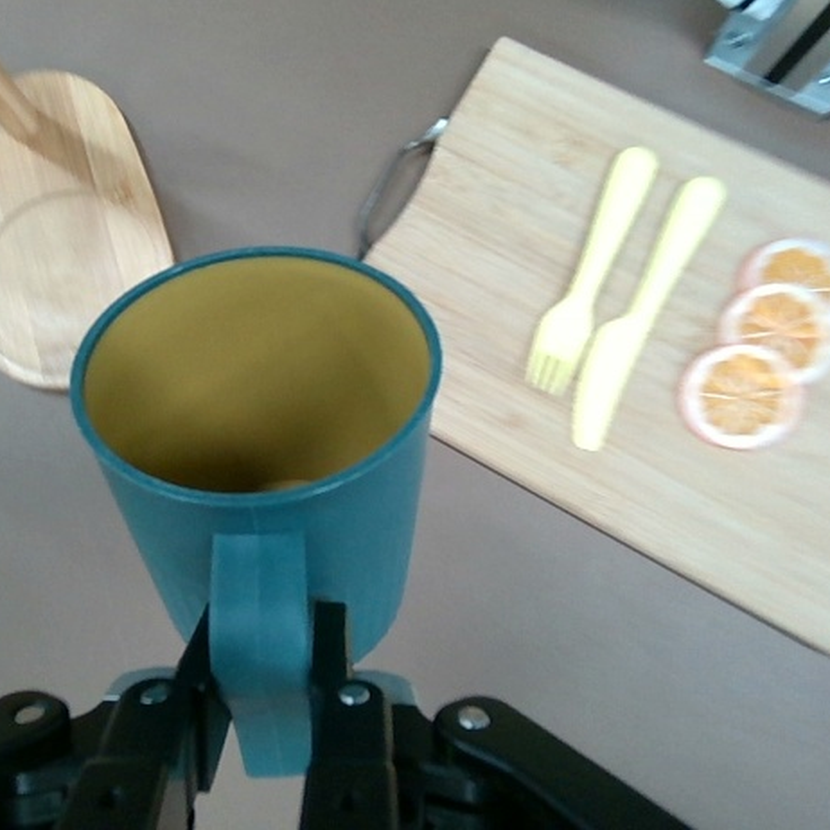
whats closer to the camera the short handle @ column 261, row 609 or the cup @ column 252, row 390 The short handle.
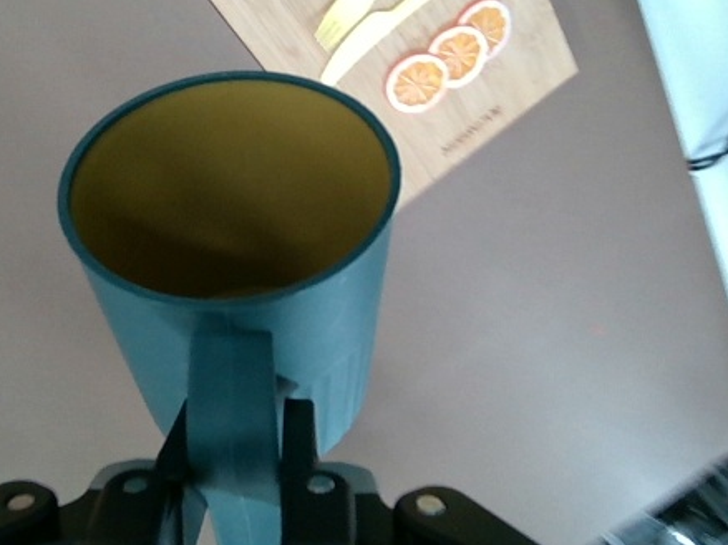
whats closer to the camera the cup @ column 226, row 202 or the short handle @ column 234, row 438 The short handle.
